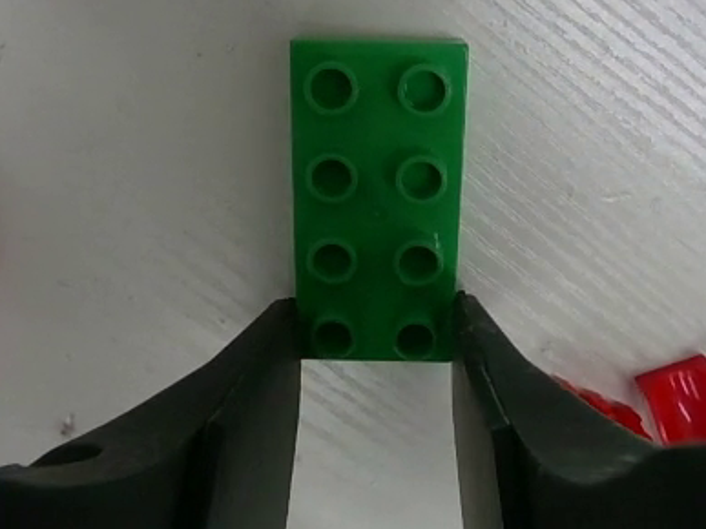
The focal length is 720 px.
<question>I'd like the distance from the camera to the surface at (544,418).
A. 0.054 m
B. 0.131 m
C. 0.034 m
D. 0.084 m</question>
<answer>D</answer>
<question>Estimate the distance between the camera and the surface at (449,407).
A. 0.248 m
B. 0.106 m
C. 0.162 m
D. 0.069 m</question>
<answer>C</answer>
<question>Could you estimate how far the surface at (51,230) is from the camera?
A. 0.150 m
B. 0.082 m</question>
<answer>A</answer>
<question>The surface at (274,424) or the surface at (646,396): which one is farther away from the camera?
A. the surface at (646,396)
B. the surface at (274,424)</question>
<answer>A</answer>
<question>The surface at (449,407) is how far from the surface at (161,500)?
A. 0.104 m
B. 0.069 m
C. 0.046 m</question>
<answer>A</answer>
